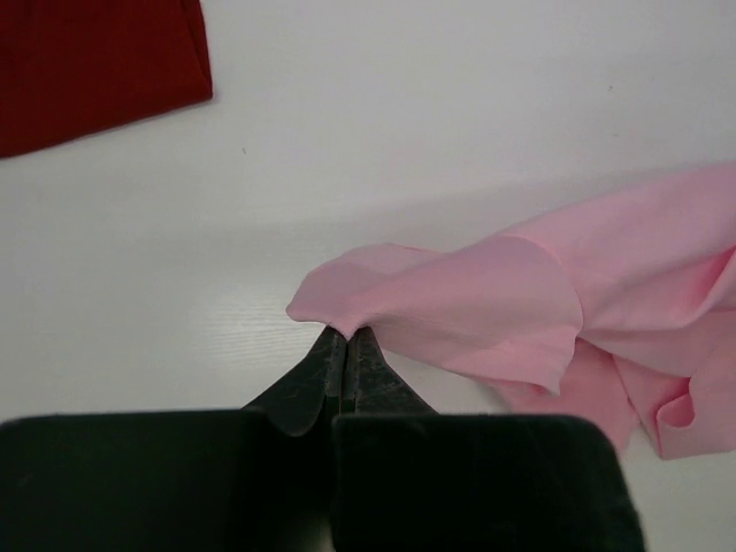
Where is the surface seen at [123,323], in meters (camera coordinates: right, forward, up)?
(-0.221, 0.398, -0.037)

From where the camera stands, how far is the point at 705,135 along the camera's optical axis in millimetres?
432

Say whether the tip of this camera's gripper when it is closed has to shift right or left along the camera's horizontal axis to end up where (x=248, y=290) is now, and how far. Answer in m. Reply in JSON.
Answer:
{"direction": "left", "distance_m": 0.104}

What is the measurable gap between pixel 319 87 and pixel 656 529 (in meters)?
0.49

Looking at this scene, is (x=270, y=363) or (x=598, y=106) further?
(x=598, y=106)

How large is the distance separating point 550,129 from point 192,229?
35.3 centimetres

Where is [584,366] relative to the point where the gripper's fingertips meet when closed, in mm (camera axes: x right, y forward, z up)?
(181, 217, -52)

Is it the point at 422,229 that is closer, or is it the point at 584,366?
the point at 584,366

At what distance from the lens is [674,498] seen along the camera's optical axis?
0.37 m

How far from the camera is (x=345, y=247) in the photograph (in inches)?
16.17

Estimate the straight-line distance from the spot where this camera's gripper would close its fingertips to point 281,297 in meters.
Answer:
0.26

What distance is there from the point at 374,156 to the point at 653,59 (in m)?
0.30

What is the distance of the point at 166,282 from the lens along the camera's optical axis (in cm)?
40.5

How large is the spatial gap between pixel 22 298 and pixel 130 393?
0.14 meters

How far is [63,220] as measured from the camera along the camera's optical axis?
41.5 cm

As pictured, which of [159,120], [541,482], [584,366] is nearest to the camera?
[541,482]

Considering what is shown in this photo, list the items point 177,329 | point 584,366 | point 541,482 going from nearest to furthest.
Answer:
point 541,482 < point 584,366 < point 177,329

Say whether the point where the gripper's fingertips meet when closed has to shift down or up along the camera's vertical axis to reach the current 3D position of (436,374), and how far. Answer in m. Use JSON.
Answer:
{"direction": "down", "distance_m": 0.064}

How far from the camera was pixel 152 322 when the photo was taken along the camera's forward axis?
39.8 centimetres

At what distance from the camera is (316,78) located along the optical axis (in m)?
0.44

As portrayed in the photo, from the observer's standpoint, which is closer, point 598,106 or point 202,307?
point 202,307

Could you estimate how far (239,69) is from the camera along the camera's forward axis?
1.455 ft

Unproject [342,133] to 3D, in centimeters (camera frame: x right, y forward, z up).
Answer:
(-2.8, 43.2, 14.3)

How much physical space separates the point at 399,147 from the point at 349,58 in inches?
4.27

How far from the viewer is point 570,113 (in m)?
0.44

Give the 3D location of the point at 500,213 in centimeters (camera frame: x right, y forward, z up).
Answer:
(12.0, 41.8, 6.4)

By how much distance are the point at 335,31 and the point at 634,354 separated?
406 millimetres
